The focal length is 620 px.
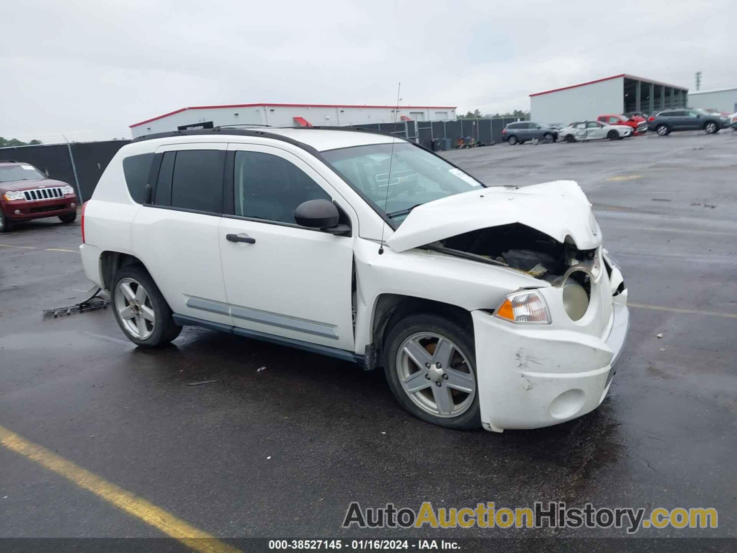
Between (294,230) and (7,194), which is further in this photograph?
(7,194)

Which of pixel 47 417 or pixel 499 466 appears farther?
pixel 47 417

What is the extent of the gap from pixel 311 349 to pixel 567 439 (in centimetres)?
183

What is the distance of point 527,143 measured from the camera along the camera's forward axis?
45.8 m

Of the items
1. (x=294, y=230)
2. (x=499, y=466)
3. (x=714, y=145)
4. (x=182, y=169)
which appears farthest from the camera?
(x=714, y=145)

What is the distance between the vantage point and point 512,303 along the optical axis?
3.43 meters

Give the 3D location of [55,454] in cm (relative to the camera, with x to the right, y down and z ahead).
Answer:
(-204, 116, 406)

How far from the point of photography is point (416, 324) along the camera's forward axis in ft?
12.7

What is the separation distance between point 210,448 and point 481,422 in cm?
173

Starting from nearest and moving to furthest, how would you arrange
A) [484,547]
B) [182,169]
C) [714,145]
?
[484,547], [182,169], [714,145]

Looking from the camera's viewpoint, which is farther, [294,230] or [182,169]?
[182,169]

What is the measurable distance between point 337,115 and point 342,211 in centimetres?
4562

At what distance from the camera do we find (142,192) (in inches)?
218

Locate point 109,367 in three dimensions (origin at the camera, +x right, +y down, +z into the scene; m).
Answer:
(-2.30, 0.81, 5.53)

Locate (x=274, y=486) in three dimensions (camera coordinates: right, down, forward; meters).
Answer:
(-0.53, 1.18, 3.51)

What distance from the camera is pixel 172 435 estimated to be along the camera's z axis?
419 cm

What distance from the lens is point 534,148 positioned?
122 feet

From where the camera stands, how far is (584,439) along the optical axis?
3.79 m

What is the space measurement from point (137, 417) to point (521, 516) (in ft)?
9.23

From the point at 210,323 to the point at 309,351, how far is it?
1.11m

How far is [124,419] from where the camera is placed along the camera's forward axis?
449cm

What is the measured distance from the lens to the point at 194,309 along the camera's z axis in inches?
205

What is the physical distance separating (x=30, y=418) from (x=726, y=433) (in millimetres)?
4733
